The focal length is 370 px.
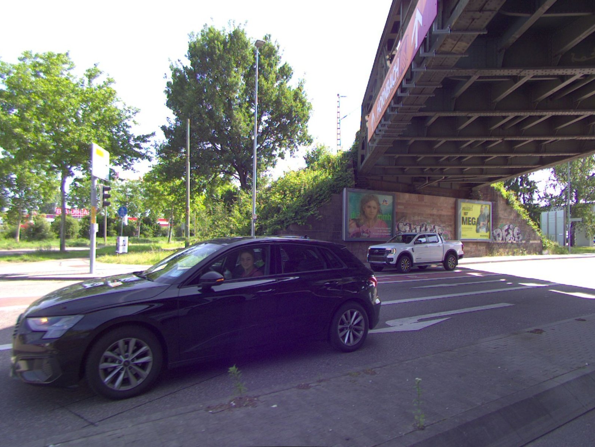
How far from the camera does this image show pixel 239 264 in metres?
4.34

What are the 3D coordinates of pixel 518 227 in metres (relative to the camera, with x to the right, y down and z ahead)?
(18.19, 0.29, 30.49)

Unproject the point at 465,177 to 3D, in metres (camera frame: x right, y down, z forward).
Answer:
(11.48, -3.00, 25.42)

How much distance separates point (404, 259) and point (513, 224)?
18.5 meters

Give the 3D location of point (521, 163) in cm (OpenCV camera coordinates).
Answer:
(1181, -305, 1957)

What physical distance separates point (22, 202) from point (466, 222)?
49643 mm

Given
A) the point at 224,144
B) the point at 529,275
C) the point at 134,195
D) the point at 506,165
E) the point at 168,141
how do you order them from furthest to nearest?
the point at 134,195 → the point at 224,144 → the point at 168,141 → the point at 506,165 → the point at 529,275

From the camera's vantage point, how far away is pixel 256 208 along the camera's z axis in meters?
21.5

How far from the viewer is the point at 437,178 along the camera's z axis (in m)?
25.5

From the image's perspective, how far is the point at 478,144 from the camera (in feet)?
55.7

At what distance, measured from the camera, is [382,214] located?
21813mm

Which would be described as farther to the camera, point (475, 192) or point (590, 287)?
point (475, 192)

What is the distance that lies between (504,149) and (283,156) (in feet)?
70.6

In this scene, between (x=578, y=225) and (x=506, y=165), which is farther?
(x=578, y=225)

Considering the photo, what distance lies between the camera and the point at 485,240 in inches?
1096

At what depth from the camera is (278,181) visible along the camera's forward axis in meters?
22.2

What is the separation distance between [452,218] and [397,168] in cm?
624

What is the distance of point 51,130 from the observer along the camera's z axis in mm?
21813

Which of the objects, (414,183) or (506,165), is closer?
(506,165)

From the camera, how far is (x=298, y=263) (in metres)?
4.70

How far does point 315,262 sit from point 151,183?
124 feet

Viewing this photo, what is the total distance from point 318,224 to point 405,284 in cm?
895

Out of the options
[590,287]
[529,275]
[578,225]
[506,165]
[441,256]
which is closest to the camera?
[590,287]
